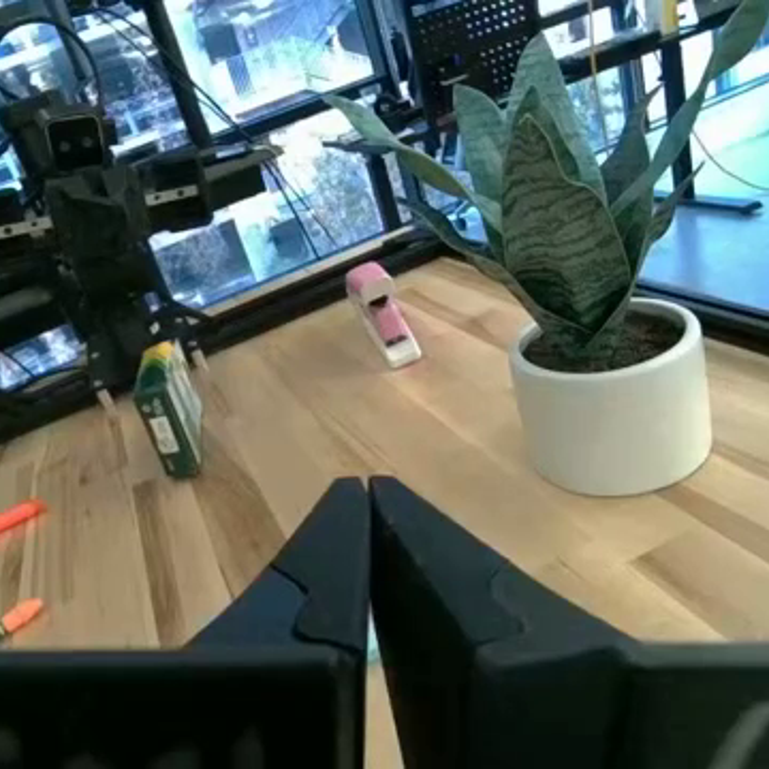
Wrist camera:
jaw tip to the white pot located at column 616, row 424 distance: 10.7 inches
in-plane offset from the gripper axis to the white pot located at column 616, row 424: right 5.6 inches, then down 3.2 inches
